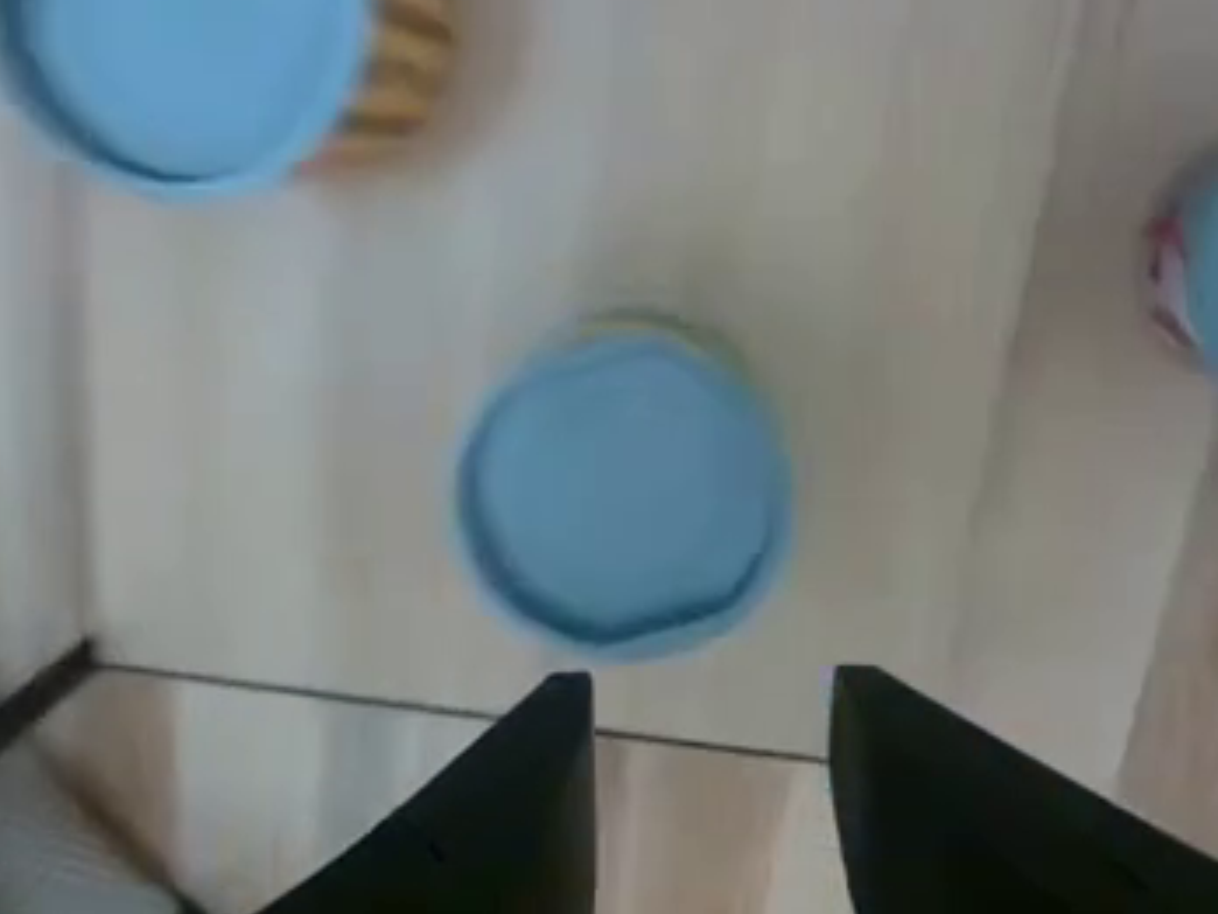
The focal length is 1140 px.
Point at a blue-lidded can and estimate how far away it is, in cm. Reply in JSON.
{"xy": [624, 495], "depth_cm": 22.2}
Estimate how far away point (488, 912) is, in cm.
6.2
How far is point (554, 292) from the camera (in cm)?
23.7
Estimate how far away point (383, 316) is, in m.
0.242
